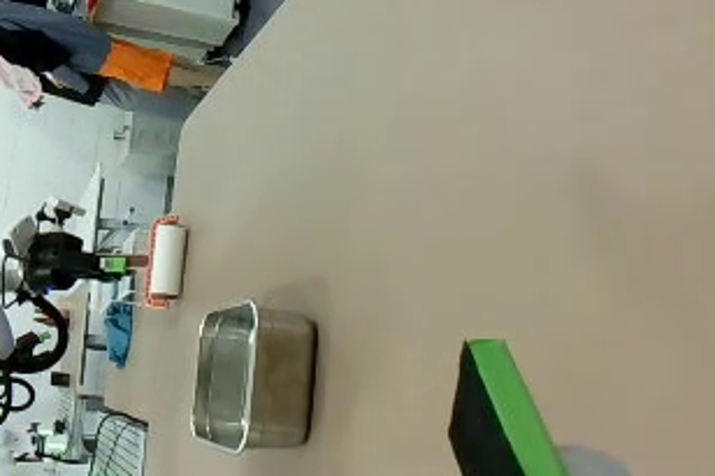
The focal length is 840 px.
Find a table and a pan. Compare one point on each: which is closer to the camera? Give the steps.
Table: pixel (586, 33), depth ≈ 40.5 cm
Pan: pixel (256, 379), depth ≈ 63.7 cm
Depths: 40.5 < 63.7
Closer to the camera: table
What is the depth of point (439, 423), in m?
0.473
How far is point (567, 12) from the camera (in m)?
0.424
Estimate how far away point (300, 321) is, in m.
0.680
